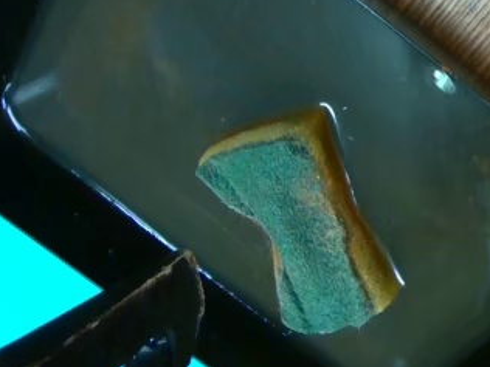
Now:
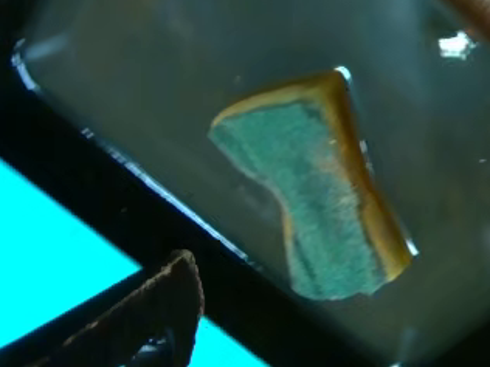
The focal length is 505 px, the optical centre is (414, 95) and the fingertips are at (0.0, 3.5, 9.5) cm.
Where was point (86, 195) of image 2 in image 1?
[74, 237]
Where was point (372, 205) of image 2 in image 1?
[358, 237]
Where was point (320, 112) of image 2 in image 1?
[305, 148]
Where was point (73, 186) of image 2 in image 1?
[61, 228]
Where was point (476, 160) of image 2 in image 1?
[459, 190]
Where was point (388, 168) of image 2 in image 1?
[373, 201]
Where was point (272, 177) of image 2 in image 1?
[259, 212]
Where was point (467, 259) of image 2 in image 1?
[454, 288]
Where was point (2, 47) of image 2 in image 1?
out of view
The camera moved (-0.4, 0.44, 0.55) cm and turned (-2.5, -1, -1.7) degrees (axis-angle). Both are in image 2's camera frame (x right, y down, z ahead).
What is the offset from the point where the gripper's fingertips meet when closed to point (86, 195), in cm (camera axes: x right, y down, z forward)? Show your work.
Same point in image 1: (74, 237)
Lens distortion: small
Without the rotation = (74, 237) rotated by (2.5, 1, 1.7) degrees = (87, 202)
Parallax in y = 202 − 195 = 7 px, too small to triangulate
Estimated depth ≈ 23.7 cm
Right of the camera ≈ -15.6 cm
Down from the camera ≈ 4.8 cm
Offset = (right, down, depth) − fingertips = (-15.6, 4.8, 23.7) − (0.0, 3.5, 9.5) = (-15.6, 1.3, 14.2) cm
Between the fingers? no
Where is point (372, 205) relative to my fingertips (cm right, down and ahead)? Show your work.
Same point in image 1: (358, 237)
Lens distortion: small
Without the rotation = (358, 237) rotated by (2.5, 1, 1.7) degrees = (364, 212)
Parallax in x = 364 − 372 = -8 px, too small to triangulate
Estimated depth ≈ 21.6 cm
Right of the camera = (x − centre x) × depth ÷ focal length = (372 − 414) × 21.6 ÷ 505 = -1.8 cm
Down from the camera = (y − centre y) × depth ÷ focal length = (205 − 95) × 21.6 ÷ 505 = 4.7 cm
Offset = (right, down, depth) − fingertips = (-1.8, 4.7, 21.6) − (0.0, 3.5, 9.5) = (-1.8, 1.2, 12.1) cm
Between the fingers? no
